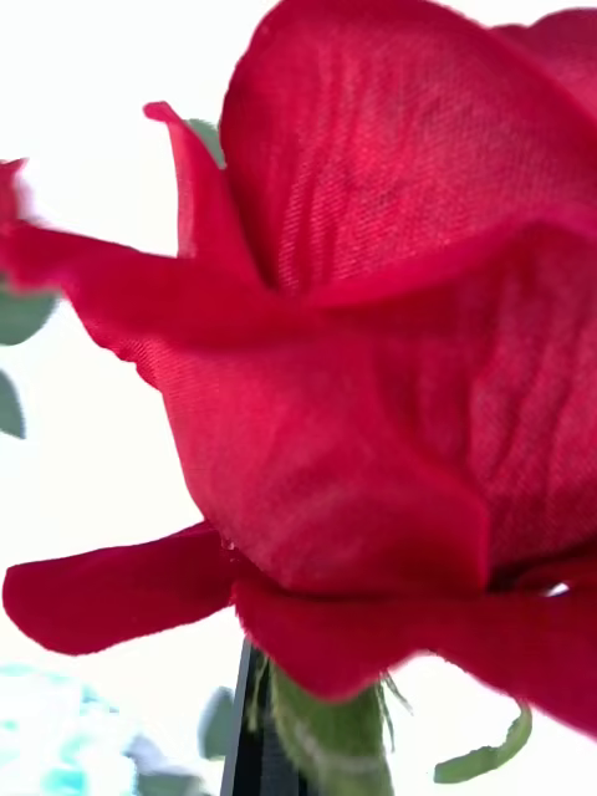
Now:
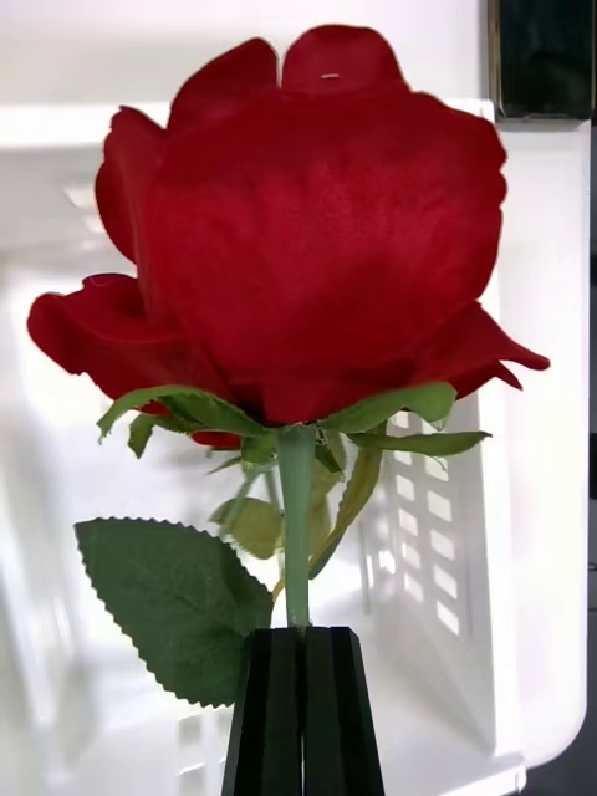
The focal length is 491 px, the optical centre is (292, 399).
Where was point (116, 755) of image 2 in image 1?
out of view
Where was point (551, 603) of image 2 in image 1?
out of view
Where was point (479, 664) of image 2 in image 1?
out of view
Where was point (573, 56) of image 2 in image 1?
out of view
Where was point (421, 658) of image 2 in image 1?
out of view
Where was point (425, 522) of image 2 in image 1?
out of view
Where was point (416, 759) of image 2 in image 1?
out of view
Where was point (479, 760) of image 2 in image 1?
out of view
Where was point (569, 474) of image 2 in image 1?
out of view
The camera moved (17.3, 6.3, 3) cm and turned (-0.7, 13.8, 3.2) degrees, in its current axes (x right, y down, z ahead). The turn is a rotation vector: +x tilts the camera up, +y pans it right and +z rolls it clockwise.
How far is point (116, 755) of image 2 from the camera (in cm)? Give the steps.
Same point in image 1: out of view, so can't triangulate
Depth ~ 30.5 cm
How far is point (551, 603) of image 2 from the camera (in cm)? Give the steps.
Same point in image 1: out of view, so can't triangulate
Depth ~ 40.7 cm
